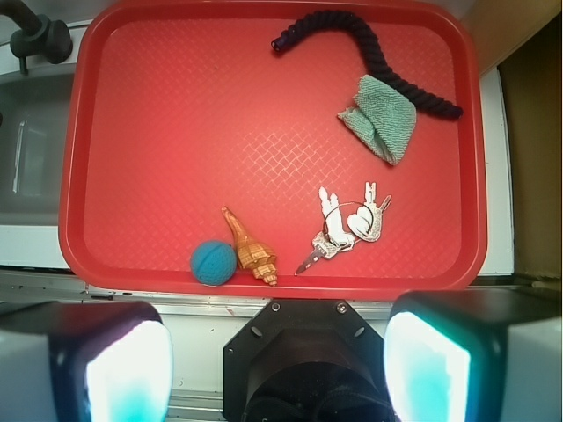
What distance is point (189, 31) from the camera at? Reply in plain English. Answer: About 30.9 cm.
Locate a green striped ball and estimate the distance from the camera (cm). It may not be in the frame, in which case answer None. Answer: None
